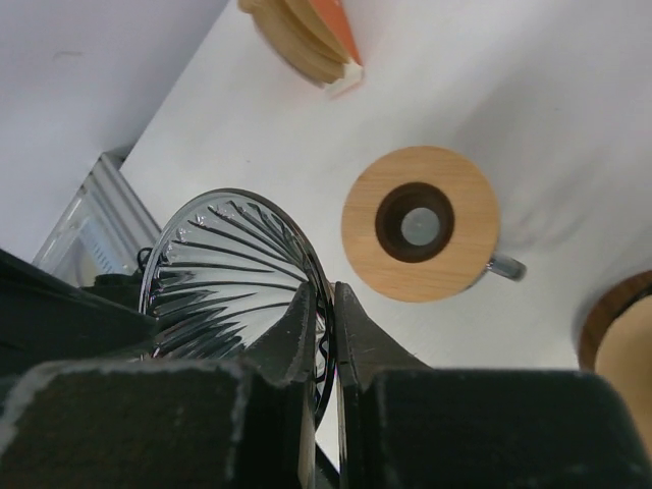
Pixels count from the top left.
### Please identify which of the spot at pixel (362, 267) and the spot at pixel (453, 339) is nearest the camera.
the spot at pixel (362, 267)

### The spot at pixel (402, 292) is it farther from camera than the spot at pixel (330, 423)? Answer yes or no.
yes

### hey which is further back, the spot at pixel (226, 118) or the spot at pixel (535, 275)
the spot at pixel (226, 118)

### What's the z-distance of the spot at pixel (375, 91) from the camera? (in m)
0.440 m

